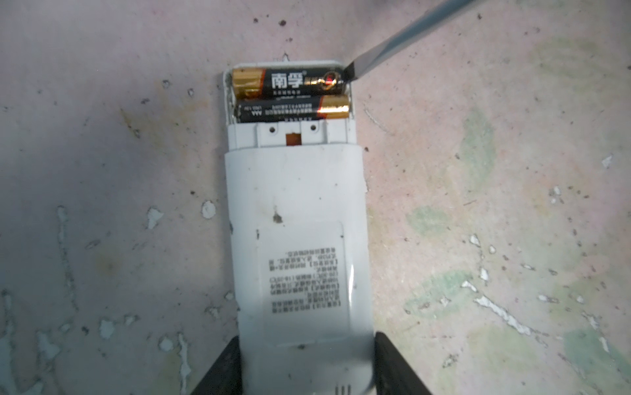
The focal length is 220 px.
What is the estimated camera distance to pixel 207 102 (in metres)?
0.10

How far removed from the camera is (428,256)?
10.3cm

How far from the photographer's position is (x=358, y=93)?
0.10 meters

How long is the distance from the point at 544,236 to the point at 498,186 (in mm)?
33

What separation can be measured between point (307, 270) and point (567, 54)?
0.16 meters

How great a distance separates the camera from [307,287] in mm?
82

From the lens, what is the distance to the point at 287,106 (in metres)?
0.09

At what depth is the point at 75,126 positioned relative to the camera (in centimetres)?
9.3

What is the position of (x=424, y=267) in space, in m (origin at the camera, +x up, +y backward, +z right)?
(-0.022, -0.103, 0.055)

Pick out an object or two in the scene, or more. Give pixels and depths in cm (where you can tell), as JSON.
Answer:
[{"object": "face-down remote control", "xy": [296, 218], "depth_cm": 8.2}, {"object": "screwdriver", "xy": [406, 38]}, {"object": "worktop", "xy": [478, 204], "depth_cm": 10.5}]

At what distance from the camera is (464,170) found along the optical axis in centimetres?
10.4

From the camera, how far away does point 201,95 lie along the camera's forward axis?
9.6 cm

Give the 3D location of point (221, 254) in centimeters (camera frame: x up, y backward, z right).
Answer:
(-1.6, -9.8, -3.8)

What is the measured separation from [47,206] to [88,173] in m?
0.02

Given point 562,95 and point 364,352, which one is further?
point 562,95

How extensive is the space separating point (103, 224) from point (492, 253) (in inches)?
6.96
